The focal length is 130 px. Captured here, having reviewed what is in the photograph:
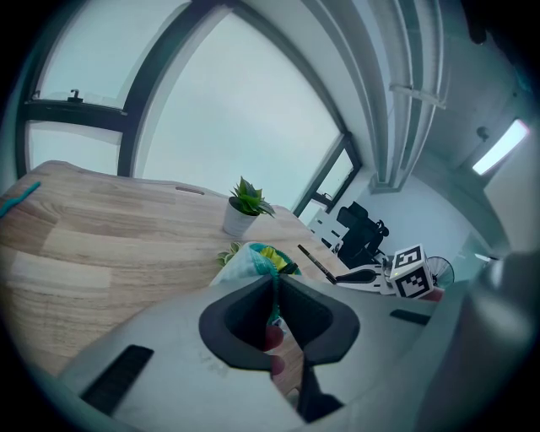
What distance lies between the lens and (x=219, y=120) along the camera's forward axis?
64.9 centimetres

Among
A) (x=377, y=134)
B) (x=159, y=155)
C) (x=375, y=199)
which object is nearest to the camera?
(x=159, y=155)

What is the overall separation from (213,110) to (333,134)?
4.111ft

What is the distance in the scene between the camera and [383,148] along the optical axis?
50.55 inches

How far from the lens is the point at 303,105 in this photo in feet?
2.78

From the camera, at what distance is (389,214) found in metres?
2.18

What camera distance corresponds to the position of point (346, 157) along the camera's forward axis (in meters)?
1.56

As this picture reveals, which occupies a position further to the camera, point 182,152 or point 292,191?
point 292,191

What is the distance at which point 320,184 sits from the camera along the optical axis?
150.2 cm

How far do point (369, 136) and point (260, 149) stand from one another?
1.19 metres

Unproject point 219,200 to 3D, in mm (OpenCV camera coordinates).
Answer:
(-236, -62, 542)

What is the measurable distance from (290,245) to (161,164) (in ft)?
2.91

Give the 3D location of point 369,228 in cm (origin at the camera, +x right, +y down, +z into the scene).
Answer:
(152.9, 21.9, 170.5)

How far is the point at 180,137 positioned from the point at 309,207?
65.42 inches

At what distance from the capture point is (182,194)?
425 millimetres

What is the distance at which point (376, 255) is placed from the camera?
6.987 feet

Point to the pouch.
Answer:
(251, 259)

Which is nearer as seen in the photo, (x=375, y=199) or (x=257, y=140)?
(x=257, y=140)
